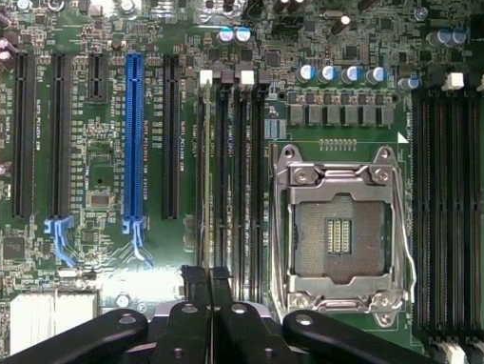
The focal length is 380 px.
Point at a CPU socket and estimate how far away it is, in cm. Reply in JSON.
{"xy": [339, 235], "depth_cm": 21.2}
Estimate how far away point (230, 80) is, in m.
0.198
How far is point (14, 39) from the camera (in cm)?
21.2
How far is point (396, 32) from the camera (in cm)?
21.9
